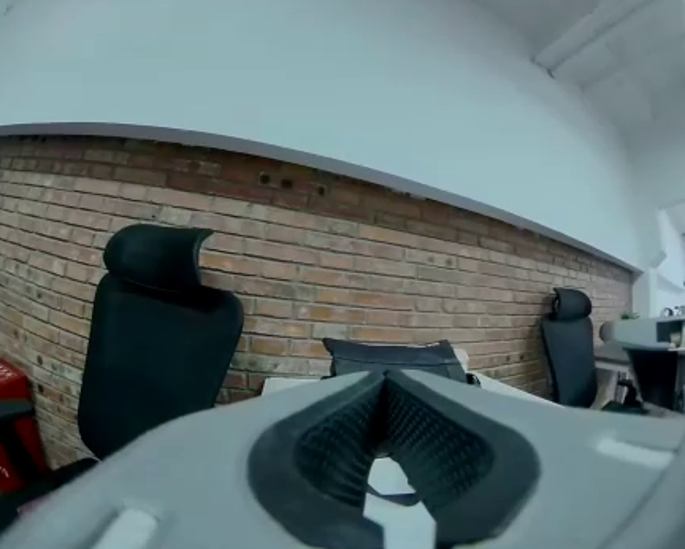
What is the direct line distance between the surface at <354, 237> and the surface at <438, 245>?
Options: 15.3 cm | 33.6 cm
33.6 cm
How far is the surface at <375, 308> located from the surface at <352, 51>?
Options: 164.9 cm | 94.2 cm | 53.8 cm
94.2 cm
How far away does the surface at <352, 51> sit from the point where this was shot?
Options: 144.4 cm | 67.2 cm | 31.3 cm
67.2 cm
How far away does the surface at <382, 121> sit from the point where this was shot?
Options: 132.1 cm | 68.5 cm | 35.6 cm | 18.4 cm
68.5 cm
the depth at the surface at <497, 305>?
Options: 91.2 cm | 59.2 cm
91.2 cm
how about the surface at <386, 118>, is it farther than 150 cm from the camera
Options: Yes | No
No
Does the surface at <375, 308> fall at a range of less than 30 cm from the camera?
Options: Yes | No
No
